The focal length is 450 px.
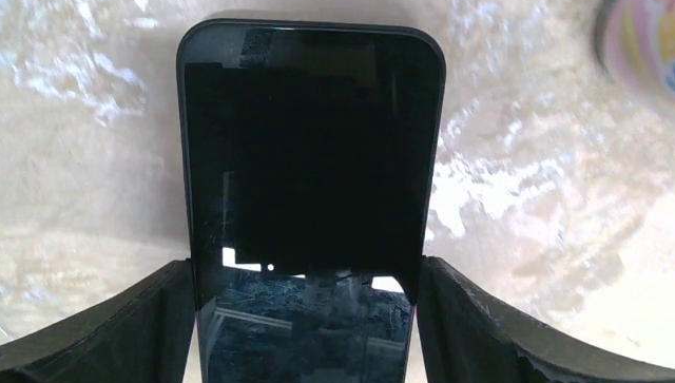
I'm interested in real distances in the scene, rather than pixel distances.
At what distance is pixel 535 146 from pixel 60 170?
154 millimetres

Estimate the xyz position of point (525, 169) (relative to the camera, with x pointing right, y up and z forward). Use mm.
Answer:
(65, 8, 157)

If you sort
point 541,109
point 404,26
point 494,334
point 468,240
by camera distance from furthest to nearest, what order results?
point 468,240 > point 541,109 > point 404,26 > point 494,334

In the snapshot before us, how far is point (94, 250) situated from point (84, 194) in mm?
22

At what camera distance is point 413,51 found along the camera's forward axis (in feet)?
0.390

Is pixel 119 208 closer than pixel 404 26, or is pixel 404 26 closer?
pixel 404 26

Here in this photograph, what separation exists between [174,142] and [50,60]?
0.129 ft

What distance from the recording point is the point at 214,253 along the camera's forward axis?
0.136m

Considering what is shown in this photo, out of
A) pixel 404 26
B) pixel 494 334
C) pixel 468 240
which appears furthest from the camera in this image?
pixel 468 240

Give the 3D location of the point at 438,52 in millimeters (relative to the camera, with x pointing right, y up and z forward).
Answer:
(27, 37, 120)

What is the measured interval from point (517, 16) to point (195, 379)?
18.3 centimetres

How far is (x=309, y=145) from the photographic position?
12.6 centimetres

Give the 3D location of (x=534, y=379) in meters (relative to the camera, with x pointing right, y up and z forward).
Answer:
(0.029, -0.028, 0.067)

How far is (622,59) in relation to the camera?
0.126 metres

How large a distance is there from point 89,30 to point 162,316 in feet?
0.259

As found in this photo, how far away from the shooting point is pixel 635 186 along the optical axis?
0.545ft

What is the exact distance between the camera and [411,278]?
0.143 meters

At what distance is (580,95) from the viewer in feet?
0.480

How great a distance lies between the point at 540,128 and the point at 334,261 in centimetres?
8.1

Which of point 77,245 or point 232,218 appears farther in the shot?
point 77,245

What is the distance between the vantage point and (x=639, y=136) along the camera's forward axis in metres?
0.156

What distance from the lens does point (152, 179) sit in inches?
5.69
